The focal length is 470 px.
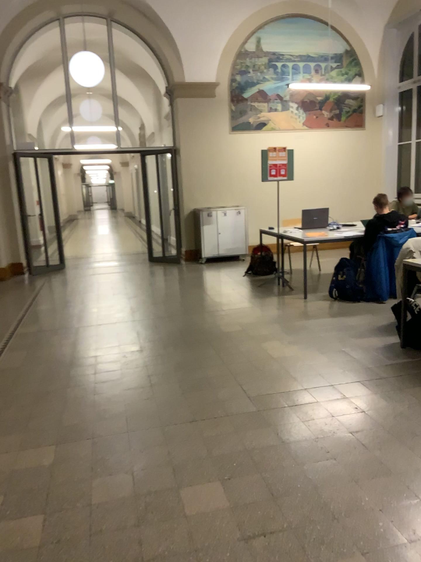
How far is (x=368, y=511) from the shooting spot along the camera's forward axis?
1965 mm

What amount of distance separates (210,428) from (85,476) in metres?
0.74

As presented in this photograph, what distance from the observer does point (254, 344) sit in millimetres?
4074

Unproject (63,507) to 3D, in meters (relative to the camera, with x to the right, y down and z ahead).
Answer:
(-0.65, 1.04, 2.10)

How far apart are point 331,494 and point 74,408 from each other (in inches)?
67.5

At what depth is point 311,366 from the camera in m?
3.54

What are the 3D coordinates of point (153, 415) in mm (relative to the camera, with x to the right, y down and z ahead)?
(-346, 864, 2904)

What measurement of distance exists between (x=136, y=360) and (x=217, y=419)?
1.23m

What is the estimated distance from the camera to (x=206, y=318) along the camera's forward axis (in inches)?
191

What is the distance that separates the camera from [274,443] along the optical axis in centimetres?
251

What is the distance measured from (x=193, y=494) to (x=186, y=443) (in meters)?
0.43

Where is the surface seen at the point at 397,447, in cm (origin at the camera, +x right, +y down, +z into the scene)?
(96, 88, 240)

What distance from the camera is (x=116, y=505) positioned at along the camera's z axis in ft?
6.86

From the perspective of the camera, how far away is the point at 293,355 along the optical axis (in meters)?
3.78

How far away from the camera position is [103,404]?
3.09 metres

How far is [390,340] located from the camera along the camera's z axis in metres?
4.01

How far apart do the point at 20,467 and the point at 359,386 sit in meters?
2.13
